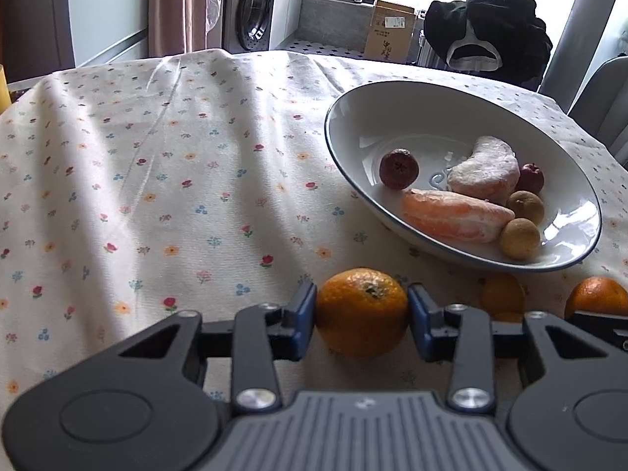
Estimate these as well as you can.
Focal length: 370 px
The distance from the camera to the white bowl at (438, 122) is 30.8 cm.
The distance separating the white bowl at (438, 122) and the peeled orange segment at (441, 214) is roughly 12.5 cm.
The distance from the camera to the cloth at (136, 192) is 20.3 cm.
